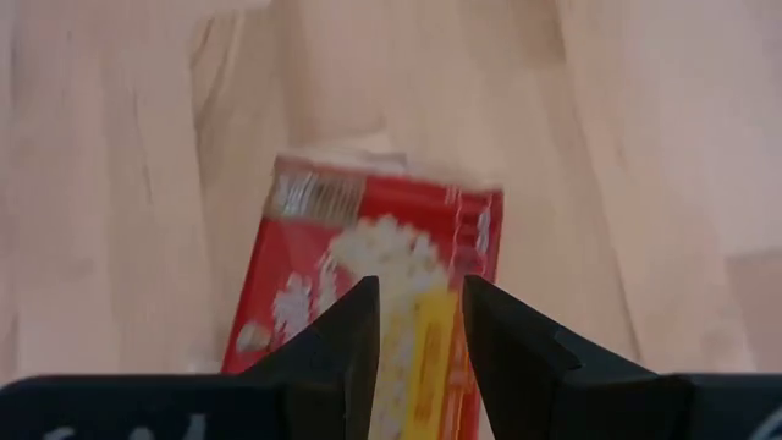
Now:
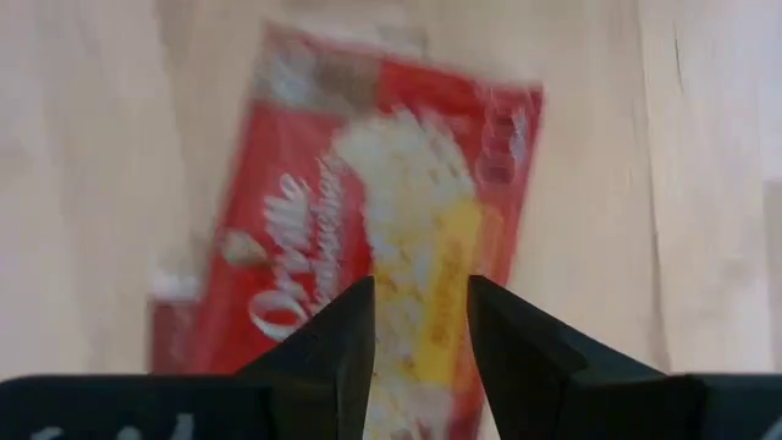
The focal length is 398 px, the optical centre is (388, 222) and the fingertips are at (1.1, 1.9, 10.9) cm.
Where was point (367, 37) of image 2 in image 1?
[358, 162]
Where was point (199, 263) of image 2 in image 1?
[219, 354]
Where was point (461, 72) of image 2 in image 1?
[434, 181]
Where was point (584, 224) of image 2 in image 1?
[556, 304]
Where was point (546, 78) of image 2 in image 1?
[506, 181]
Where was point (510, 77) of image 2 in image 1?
[475, 182]
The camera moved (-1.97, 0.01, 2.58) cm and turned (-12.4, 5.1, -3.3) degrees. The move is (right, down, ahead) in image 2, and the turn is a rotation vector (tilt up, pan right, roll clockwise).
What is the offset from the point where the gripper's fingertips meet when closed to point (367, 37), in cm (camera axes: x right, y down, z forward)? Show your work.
In image 1: (358, 162)
Lens distortion: small
Corrected for the turn = (358, 162) rotated by (12.4, -5.1, 3.3) degrees = (325, 65)
Shift in x = 325 - 367 = -42 px
Pixels from centre = 325 - 388 = -63 px
Depth = (focal length * move right - pixels from centre * move ahead) / shift = (398 * (-1.97) - (-63) * 2.58) / (-42) = (-784.06 - (-162.54)) / (-42) = -621.52 / (-42) = 14.8 cm
Right of the camera = (x - centre x) * depth / focal length = (367 - 388) * 14.8 / 398 = -0.8 cm
Down from the camera = (y - centre y) * depth / focal length = (37 - 222) * 14.8 / 398 = -6.9 cm
From the fingertips = (right, down, depth) - fingertips = (-0.8, -6.9, 14.8) - (1.1, 1.9, 10.9) = (-1.9, -8.8, 3.9) cm
Between the fingers? no
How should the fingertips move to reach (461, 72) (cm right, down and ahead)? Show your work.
In image 1: (434, 181)
Lens distortion: small
Corrected for the turn = (434, 181) rotated by (12.4, -5.1, 3.3) degrees = (404, 93)
Shift in x = 404 - 461 = -57 px
Pixels from centre = 404 - 388 = 16 px
Depth = (focal length * move right - pixels from centre * move ahead) / shift = (398 * (-1.97) - 16 * 2.58) / (-57) = (-784.06 - 41.28) / (-57) = -825.34 / (-57) = 14.5 cm
Right of the camera = (x - centre x) * depth / focal length = (461 - 388) * 14.5 / 398 = 2.7 cm
Down from the camera = (y - centre y) * depth / focal length = (72 - 222) * 14.5 / 398 = -5.5 cm
From the fingertips = (right, down, depth) - fingertips = (2.7, -5.5, 14.5) - (1.1, 1.9, 10.9) = (1.6, -7.4, 3.6) cm
Between the fingers? no
